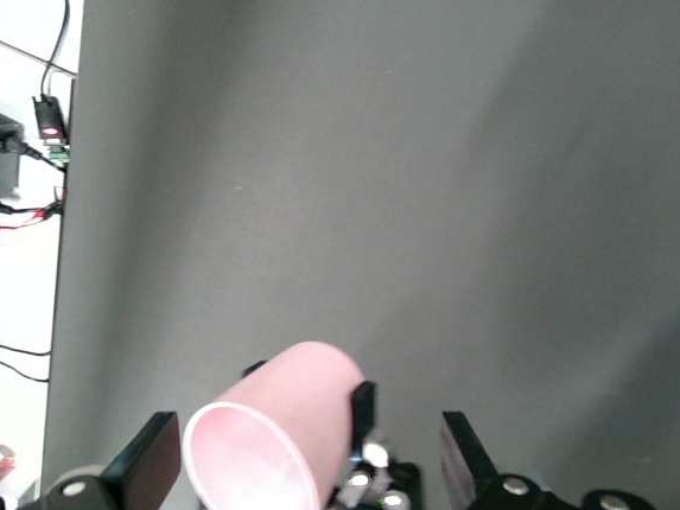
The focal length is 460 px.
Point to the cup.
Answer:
[280, 438]

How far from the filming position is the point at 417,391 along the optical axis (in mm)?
708

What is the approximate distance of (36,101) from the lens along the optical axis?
0.61 meters

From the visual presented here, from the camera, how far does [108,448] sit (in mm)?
911

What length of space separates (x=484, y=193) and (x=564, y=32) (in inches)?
7.28

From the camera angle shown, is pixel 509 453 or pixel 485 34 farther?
pixel 509 453

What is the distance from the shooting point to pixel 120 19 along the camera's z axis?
55.3cm

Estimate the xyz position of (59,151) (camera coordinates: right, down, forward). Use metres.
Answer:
(-0.394, -0.146, 0.637)

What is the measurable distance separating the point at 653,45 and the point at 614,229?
0.653 ft

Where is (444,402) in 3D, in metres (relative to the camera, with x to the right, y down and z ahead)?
(0.161, 0.229, 0.708)

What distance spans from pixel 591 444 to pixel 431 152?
1.678ft

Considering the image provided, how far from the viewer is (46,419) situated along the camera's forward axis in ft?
2.94

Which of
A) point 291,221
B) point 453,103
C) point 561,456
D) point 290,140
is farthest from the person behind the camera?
point 561,456

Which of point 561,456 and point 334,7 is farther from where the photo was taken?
point 561,456

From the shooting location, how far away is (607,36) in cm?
47.6

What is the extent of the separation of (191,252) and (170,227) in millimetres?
47

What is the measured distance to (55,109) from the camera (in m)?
0.62

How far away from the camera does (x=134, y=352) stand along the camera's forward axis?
30.76 inches
